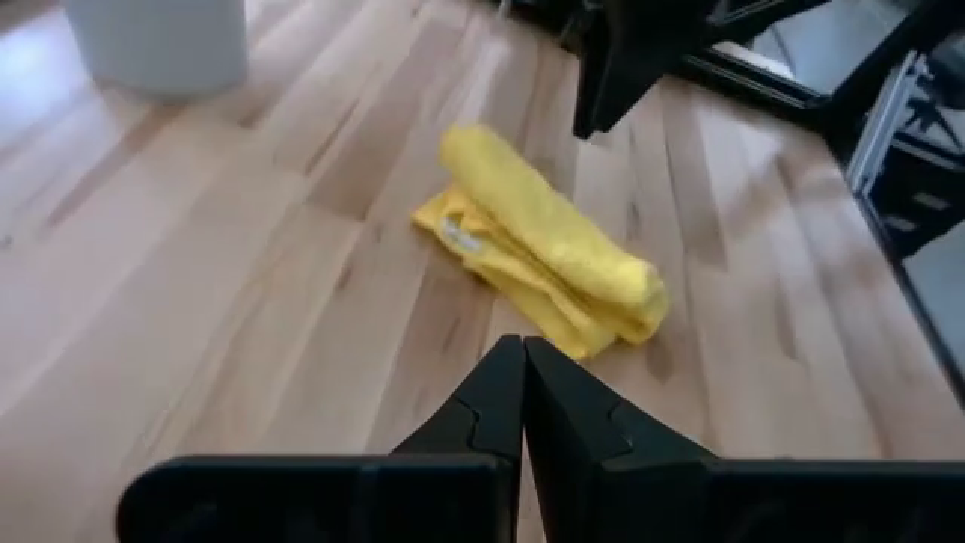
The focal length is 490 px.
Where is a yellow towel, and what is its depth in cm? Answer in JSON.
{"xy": [588, 291], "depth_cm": 29.2}
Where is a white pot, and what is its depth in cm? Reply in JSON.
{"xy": [162, 46], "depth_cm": 28.9}
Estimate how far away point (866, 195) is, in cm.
52.7
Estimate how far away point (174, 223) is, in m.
0.263
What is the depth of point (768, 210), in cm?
45.3
